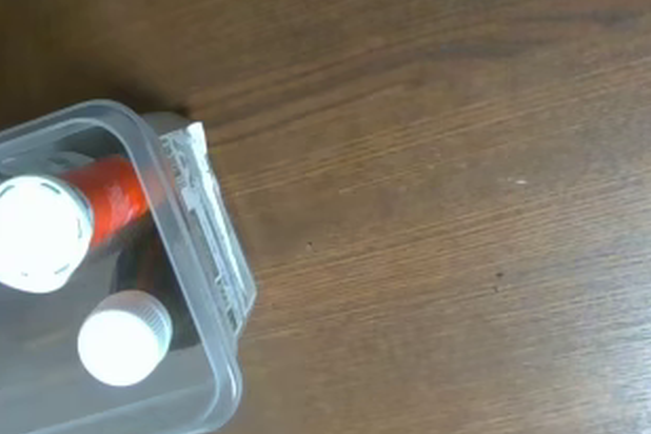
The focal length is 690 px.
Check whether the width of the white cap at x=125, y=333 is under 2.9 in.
yes

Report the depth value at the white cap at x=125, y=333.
24 cm

